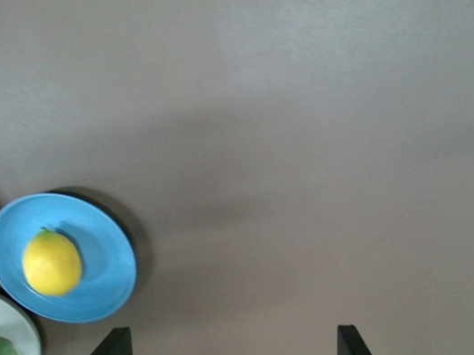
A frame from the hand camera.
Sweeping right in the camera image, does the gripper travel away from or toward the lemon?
Away from.
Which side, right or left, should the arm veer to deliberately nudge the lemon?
Left.
